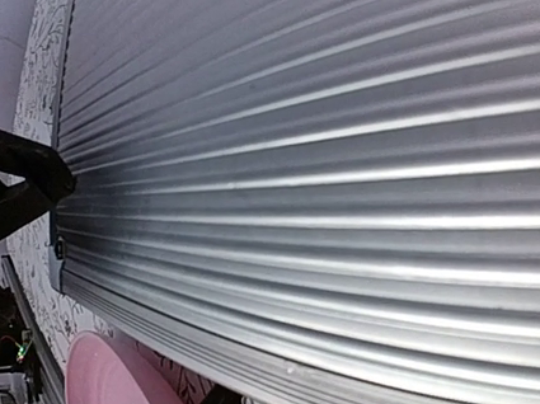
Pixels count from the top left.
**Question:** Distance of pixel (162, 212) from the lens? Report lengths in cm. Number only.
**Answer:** 7.6

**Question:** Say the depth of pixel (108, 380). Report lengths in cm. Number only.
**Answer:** 24.8

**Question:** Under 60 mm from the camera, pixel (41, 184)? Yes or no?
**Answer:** No.

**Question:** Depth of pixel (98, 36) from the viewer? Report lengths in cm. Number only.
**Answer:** 11.1

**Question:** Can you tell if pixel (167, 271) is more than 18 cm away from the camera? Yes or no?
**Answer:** No.

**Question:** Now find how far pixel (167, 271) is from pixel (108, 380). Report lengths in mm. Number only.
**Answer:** 219

